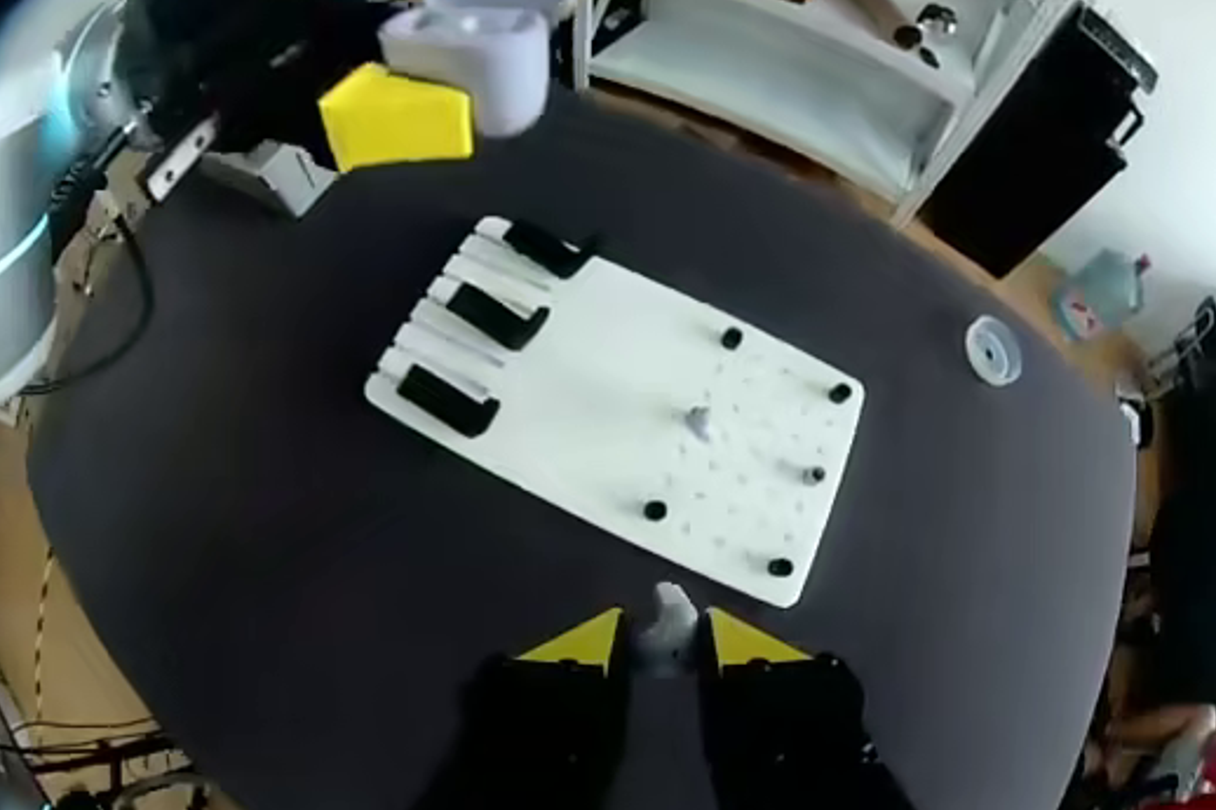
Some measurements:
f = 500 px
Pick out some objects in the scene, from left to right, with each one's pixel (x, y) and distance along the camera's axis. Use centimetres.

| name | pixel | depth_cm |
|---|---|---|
| black plastic clip | [421, 388] | 25.2 |
| black plastic clip | [470, 304] | 27.2 |
| black plastic clip | [557, 257] | 29.7 |
| white pegboard | [651, 414] | 29.8 |
| white shelf | [787, 97] | 133.4 |
| white round lid | [991, 348] | 37.6 |

